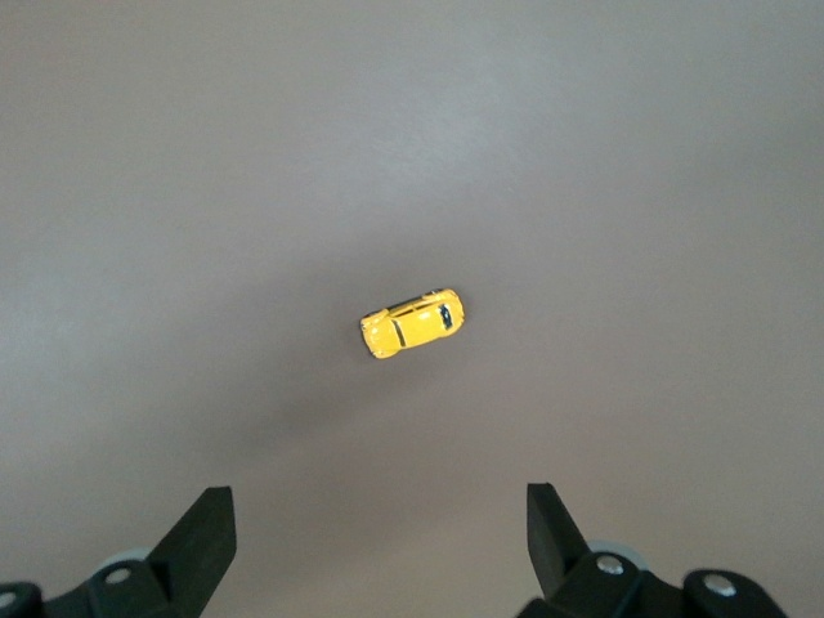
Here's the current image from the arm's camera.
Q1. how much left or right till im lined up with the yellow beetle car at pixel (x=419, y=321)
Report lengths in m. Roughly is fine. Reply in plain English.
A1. I need to move sideways to line up with the yellow beetle car at pixel (x=419, y=321), and the move is 0.02 m right.

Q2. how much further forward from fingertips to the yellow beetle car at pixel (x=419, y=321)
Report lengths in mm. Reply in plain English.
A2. Projected onto the approach axis, the distance from the fingertips to the yellow beetle car at pixel (x=419, y=321) comes to 342 mm.

